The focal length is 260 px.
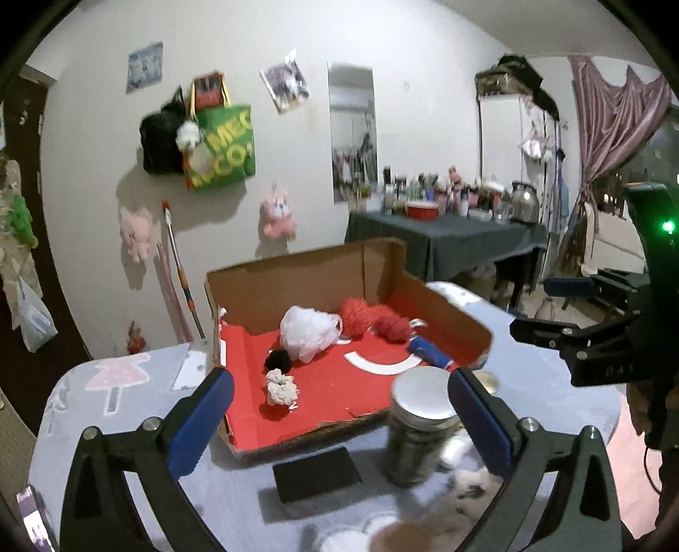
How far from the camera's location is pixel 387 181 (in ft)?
4.821

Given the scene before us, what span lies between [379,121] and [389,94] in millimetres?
221

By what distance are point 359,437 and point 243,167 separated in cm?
111.3

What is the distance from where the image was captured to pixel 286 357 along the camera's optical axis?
369 mm

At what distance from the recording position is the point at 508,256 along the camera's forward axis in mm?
1209

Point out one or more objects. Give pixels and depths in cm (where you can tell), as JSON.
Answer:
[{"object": "cluttered dark table", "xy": [445, 237], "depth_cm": 94.9}, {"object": "white mesh puff", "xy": [310, 333]}, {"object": "black phone", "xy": [316, 469], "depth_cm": 18.0}, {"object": "red floor", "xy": [340, 395], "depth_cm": 32.7}, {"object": "black puff", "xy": [277, 360], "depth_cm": 36.1}, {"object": "pale blue tablecloth", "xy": [127, 398], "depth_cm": 29.3}]

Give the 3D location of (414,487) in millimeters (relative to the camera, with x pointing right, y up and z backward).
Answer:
(76, -197, -205)

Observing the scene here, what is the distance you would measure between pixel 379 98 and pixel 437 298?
1448 millimetres

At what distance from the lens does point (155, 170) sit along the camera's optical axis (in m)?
0.859

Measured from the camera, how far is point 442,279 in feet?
3.385

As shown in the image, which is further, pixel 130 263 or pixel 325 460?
pixel 130 263

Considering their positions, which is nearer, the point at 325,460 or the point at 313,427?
the point at 325,460

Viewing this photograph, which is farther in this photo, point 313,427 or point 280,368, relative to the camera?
point 280,368

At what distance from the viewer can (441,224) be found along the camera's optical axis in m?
1.132

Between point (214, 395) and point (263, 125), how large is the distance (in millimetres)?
1382

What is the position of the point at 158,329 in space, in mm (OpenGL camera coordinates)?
(-1065, -202, -1252)

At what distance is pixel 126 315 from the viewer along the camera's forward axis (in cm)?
112.9

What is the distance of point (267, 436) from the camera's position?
264mm
